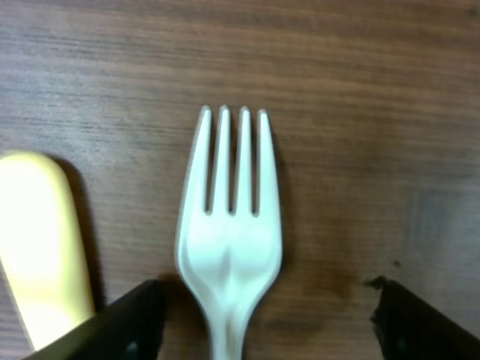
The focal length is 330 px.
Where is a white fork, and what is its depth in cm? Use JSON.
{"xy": [229, 241], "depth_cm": 9.7}
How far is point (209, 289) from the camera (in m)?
0.097
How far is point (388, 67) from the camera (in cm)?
10.9
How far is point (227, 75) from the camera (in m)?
0.102
